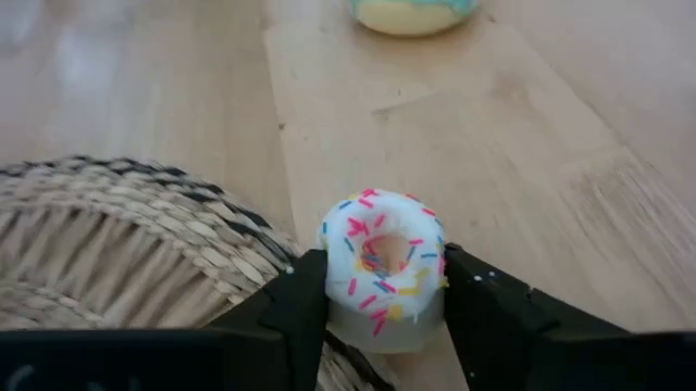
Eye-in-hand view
* **the white-iced donut at <380, 261> distance to camera:** 101 mm
* **the surface at <312, 196> distance to camera:** 150 mm
* **the surface at <150, 256> distance to camera:** 139 mm
* **the surface at <95, 149> distance to camera:** 185 mm
* **the surface at <112, 280> distance to camera:** 135 mm
* **the surface at <474, 90> distance to camera:** 173 mm
* **the surface at <209, 121> camera depth:** 185 mm
* **the surface at <439, 125> depth value:** 163 mm
